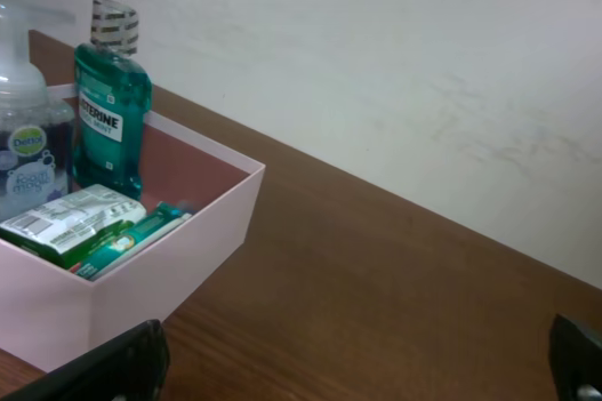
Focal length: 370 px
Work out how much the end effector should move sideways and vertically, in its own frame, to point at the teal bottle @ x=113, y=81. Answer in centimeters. left: 18.8 centimeters, up: 3.8 centimeters
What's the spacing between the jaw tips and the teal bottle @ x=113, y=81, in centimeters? 30.5 centimeters
